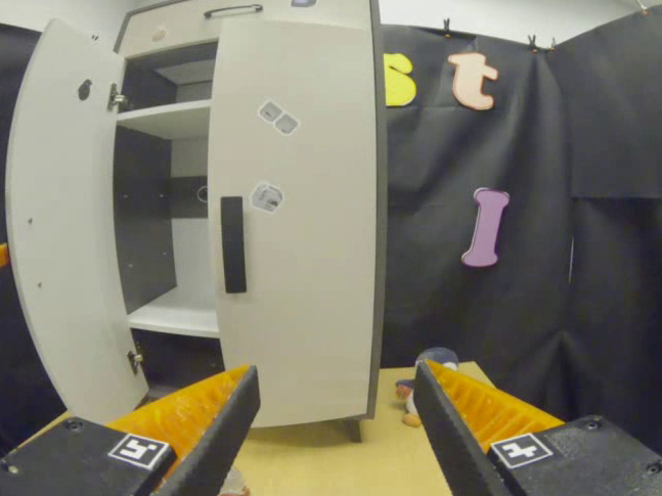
- depth reading for the pale cabinet seen at x=289, y=3: 42.6 cm
- point x=360, y=425 distance from lens: 75.3 cm
- viewer distance to point x=323, y=287: 50.0 cm
- viewer distance to point x=529, y=119: 94.5 cm
- point x=524, y=179 camera depth: 99.0 cm
- point x=231, y=170 depth from viewpoint: 43.2 cm
- camera depth of point x=401, y=140: 101.0 cm
- point x=102, y=103 depth from viewpoint: 40.3 cm
